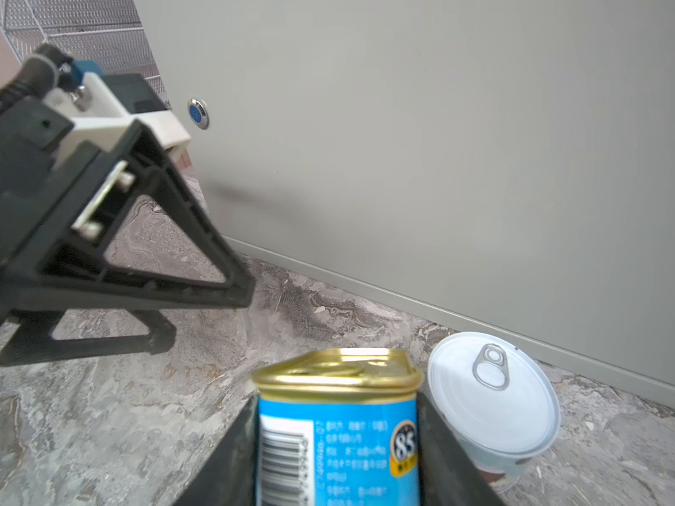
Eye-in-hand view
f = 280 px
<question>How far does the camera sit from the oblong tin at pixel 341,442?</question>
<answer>Looks like 2.9 in.</answer>
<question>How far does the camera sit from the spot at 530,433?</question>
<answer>Looks like 6.4 in.</answer>
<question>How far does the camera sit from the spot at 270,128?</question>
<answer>Looks like 10.1 in.</answer>
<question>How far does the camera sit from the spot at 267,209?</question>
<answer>Looks like 12.6 in.</answer>
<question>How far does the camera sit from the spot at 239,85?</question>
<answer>Looks like 9.6 in.</answer>
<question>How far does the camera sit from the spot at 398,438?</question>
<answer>Looks like 2.9 in.</answer>
